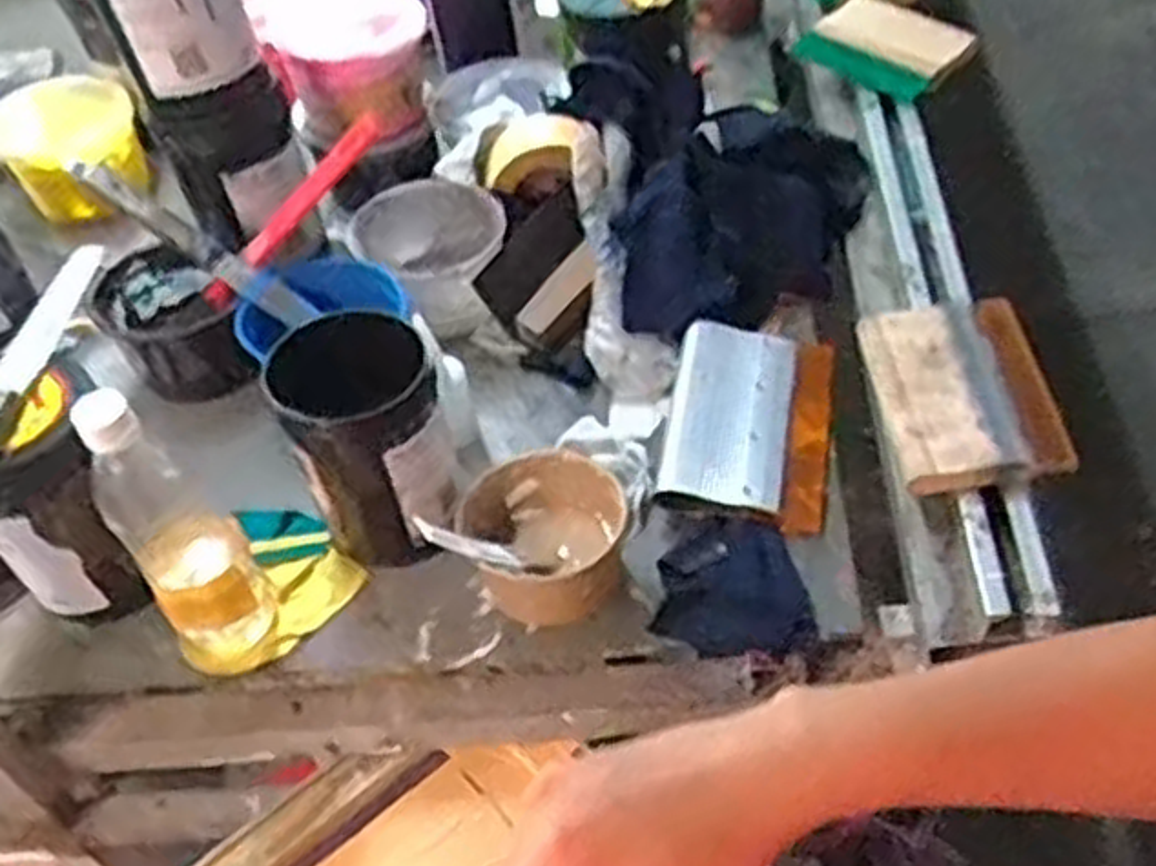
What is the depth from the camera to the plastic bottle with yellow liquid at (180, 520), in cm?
77.5
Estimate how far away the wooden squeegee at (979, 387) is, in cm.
93.0
